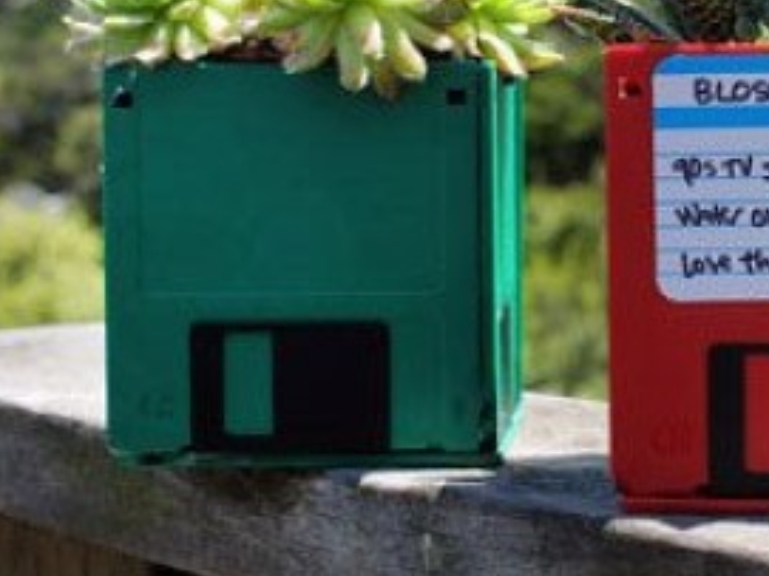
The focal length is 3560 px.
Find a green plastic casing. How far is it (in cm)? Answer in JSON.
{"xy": [310, 265], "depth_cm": 79.5}
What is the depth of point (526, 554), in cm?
74.2
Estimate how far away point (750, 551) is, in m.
0.70
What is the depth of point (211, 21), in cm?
79.6
